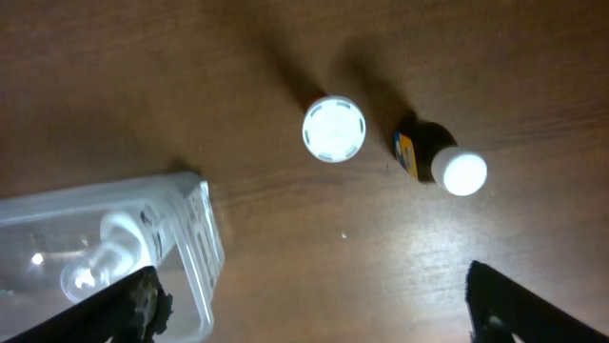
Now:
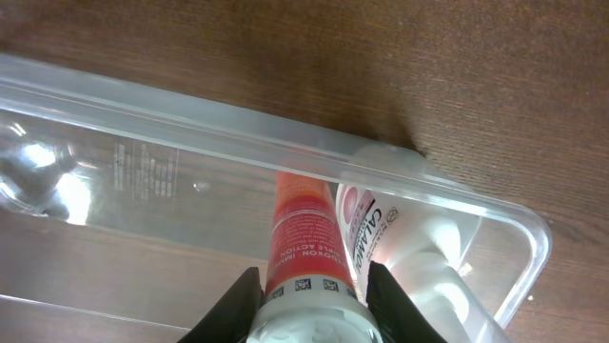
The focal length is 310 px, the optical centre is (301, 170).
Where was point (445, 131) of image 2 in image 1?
[201, 151]
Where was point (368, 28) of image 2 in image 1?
[121, 116]
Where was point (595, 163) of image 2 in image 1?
hidden
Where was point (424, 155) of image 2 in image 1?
[199, 171]
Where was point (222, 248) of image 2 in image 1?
hidden
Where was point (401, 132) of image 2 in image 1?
[176, 163]
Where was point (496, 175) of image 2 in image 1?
[252, 164]
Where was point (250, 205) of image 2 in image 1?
hidden
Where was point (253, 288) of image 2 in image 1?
on the gripper
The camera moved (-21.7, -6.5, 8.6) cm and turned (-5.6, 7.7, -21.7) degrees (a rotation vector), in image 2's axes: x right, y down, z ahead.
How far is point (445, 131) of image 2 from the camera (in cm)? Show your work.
In image 1: (201, 151)
Lens distortion: small
Without the rotation = (201, 151) rotated by (5.6, -7.7, 21.7) degrees = (173, 73)
Parallax in x = 173 - 445 = -272 px
Pixels from centre = 173 - 301 = -128 px
Depth = (focal length * move right - pixels from centre * move ahead) / parallax = (310 * (-21.7) - (-128) * 8.6) / (-272) = (-6727 - (-1100.8)) / (-272) = -5626.2 / (-272) = 20.7 cm
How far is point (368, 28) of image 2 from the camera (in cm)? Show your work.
In image 1: (121, 116)
Lens distortion: small
Without the rotation = (121, 116) rotated by (5.6, -7.7, 21.7) degrees = (98, -1)
Parallax in x = 98 - 368 = -270 px
Pixels from centre = 98 - 301 = -203 px
Depth = (focal length * move right - pixels from centre * move ahead) / parallax = (310 * (-21.7) - (-203) * 8.6) / (-270) = (-6727 - (-1745.8)) / (-270) = -4981.2 / (-270) = 18.4 cm
